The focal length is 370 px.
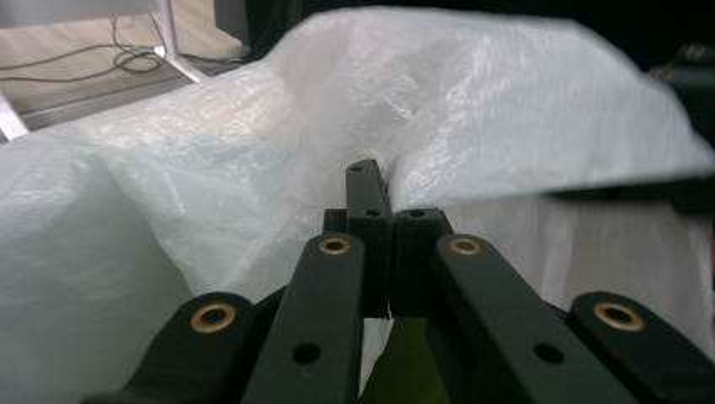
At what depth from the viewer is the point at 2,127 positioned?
1.29 metres

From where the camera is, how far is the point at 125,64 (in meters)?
1.80

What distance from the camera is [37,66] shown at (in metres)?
1.66

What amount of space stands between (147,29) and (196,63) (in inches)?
17.79

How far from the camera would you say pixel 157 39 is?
2018 mm

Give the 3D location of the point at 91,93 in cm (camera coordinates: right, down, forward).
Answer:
(-115.9, -47.5, 158.3)

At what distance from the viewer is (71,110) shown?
4.852 ft

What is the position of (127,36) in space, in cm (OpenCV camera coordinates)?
(-125.5, -90.7, 197.8)

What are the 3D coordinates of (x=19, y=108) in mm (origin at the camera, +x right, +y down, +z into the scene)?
(-1330, -369, 1430)

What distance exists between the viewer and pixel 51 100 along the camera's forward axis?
150.3 centimetres

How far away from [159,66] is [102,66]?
0.815ft

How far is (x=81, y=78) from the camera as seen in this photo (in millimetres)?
1652

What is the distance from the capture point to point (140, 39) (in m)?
1.98

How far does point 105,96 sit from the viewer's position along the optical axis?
158.6 centimetres
